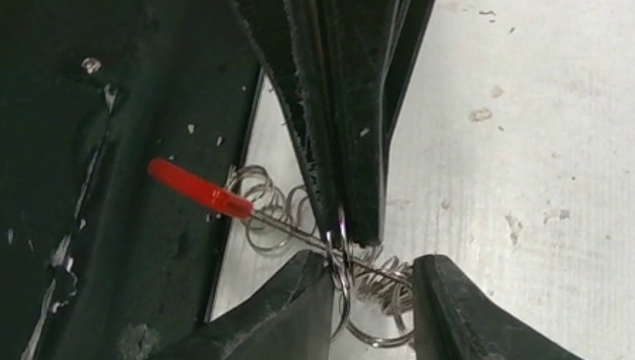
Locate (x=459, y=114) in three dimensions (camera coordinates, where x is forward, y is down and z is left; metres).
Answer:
(0.301, -0.032, -0.071)

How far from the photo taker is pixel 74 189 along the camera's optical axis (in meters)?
0.285

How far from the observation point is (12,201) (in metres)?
0.283

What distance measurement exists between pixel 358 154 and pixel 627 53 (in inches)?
9.67

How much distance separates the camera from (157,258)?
0.274m

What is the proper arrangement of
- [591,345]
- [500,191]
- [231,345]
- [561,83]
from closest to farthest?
[231,345] < [591,345] < [500,191] < [561,83]

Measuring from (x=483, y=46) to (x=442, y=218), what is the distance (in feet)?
0.324

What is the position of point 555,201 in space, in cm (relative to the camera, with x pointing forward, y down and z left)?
(28.3, 1.0, -11.4)

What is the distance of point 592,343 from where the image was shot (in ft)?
0.847

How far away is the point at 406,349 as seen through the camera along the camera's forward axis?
0.847 feet

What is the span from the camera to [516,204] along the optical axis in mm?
283

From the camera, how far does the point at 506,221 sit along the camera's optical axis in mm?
280

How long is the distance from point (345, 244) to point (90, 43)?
0.709 feet

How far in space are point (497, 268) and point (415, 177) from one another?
5.7 cm

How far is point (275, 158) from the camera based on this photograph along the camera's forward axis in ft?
0.959

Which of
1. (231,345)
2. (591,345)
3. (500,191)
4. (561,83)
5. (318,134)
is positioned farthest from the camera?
(561,83)

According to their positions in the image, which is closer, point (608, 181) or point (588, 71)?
point (608, 181)

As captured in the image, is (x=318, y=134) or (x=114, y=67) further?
(x=114, y=67)

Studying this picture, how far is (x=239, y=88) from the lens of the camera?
306mm

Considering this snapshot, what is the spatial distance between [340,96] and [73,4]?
239 mm

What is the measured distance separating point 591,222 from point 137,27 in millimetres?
240

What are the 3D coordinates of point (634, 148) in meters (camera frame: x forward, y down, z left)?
(0.294, -0.016, -0.158)

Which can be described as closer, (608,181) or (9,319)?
(9,319)
